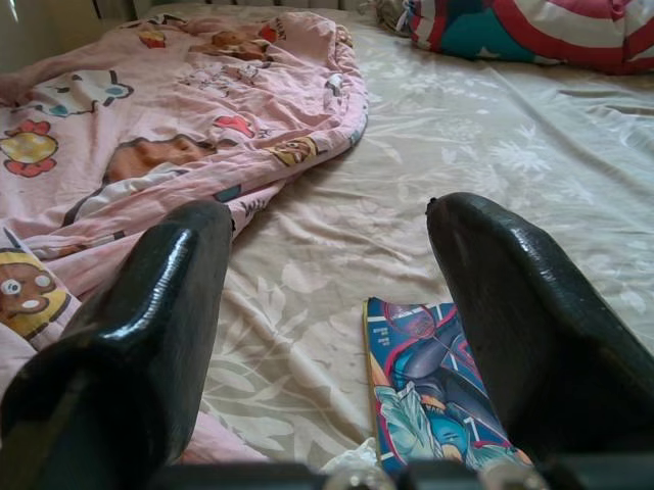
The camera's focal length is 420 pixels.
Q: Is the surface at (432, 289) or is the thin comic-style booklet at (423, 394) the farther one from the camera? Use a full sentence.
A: Of the surface at (432, 289) and the thin comic-style booklet at (423, 394), the one farther from the camera is the surface at (432, 289).
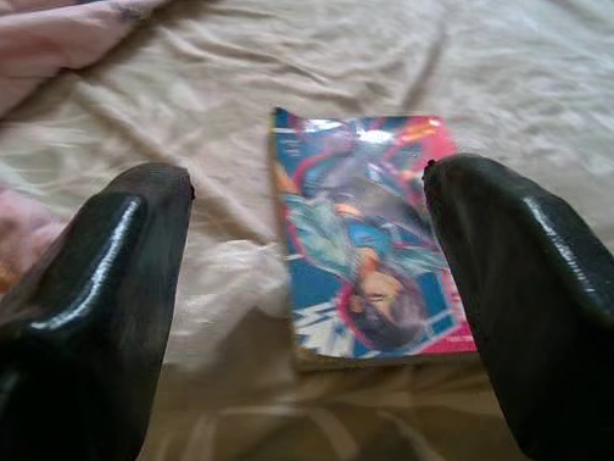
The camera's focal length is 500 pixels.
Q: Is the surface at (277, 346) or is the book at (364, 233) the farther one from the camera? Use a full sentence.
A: Of the surface at (277, 346) and the book at (364, 233), the one farther from the camera is the book at (364, 233).
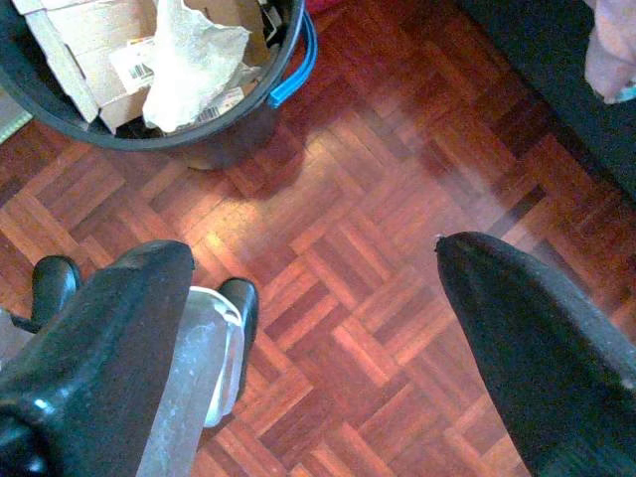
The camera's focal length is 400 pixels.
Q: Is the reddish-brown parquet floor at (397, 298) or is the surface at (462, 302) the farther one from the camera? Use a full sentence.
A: Of the reddish-brown parquet floor at (397, 298) and the surface at (462, 302), the one farther from the camera is the reddish-brown parquet floor at (397, 298).
